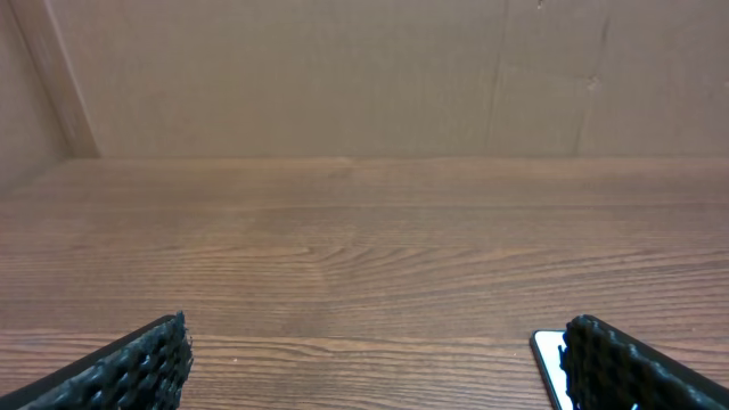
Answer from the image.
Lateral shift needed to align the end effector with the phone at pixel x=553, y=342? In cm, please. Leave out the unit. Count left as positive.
-4.7
